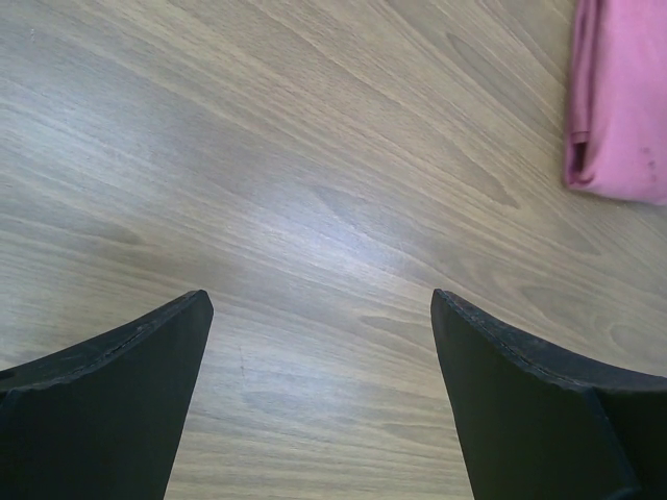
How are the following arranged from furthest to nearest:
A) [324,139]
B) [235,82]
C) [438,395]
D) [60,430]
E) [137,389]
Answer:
[438,395] > [324,139] > [235,82] > [137,389] > [60,430]

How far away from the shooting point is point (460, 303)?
5.03 inches

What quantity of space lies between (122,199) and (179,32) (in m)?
0.093

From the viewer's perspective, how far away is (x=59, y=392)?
70 millimetres

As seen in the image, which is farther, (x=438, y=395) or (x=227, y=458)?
(x=438, y=395)

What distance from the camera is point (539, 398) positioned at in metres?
0.075

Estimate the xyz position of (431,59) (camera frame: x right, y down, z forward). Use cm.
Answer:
(6.9, -14.1, 29.1)

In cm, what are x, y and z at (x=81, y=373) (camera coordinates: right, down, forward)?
(-4.9, 2.3, 7.8)

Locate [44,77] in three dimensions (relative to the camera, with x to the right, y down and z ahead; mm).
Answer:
(-137, -84, 189)

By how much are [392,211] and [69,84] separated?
19.9 cm

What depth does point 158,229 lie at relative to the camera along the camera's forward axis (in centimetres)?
21.8

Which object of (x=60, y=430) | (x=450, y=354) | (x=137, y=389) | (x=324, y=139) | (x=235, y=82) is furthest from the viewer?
(x=324, y=139)

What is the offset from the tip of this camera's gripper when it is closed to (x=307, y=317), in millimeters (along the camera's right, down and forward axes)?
(-13, 23, 115)

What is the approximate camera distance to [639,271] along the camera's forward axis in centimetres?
44.9

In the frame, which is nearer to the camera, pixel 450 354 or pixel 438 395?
pixel 450 354

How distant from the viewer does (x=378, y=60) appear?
271 millimetres

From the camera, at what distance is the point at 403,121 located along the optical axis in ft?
0.933

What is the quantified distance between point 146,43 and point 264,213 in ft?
0.349

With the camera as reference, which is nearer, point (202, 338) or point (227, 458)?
point (202, 338)

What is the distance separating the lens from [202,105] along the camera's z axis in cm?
22.3

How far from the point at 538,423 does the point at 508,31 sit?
1.118 ft

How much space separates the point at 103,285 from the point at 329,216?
135 millimetres

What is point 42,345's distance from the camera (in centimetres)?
19.8

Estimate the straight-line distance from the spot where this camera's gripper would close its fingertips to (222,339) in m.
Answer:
0.114

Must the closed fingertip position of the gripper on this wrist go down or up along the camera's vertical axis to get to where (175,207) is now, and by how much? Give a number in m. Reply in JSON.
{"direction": "up", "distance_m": 0.042}

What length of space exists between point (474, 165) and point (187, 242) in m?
0.222

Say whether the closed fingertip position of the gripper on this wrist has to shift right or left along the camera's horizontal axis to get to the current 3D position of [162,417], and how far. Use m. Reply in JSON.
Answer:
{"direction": "left", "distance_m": 0.042}
